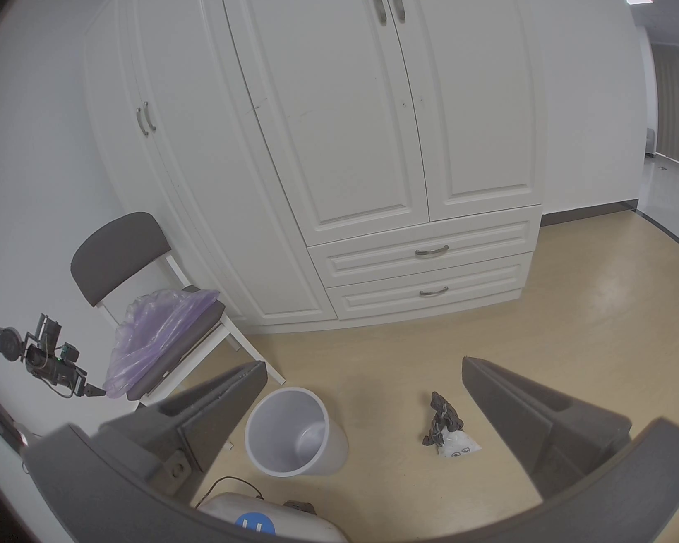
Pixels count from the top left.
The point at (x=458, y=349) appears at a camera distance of 70 centimetres.
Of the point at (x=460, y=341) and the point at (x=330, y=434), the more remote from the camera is the point at (x=460, y=341).
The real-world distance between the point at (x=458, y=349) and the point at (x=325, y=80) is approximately 94 centimetres.
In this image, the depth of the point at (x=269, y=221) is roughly 66 centimetres.
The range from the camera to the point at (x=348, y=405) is 68 centimetres.
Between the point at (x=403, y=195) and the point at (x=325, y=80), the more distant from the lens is the point at (x=403, y=195).
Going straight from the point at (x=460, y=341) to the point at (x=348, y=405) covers 47 centimetres.
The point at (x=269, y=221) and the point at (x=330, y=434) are 62 centimetres apart.
